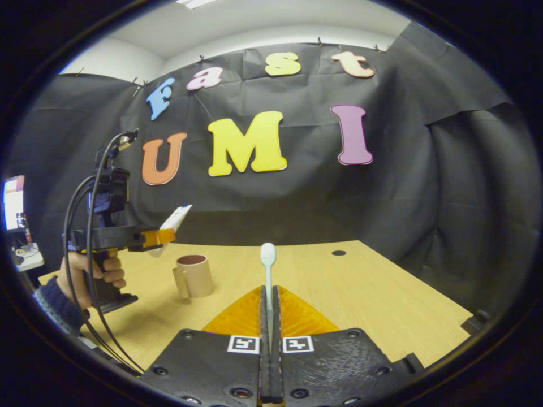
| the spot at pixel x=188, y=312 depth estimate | 0.271 m. |
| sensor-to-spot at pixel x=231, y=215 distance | 0.797 m. |
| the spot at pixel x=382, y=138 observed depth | 0.640 m. |
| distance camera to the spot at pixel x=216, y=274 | 0.478 m. |
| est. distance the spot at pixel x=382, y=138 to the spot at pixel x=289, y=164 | 0.443 m. |
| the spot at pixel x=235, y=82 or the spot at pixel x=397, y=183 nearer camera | The spot at pixel x=397, y=183. |
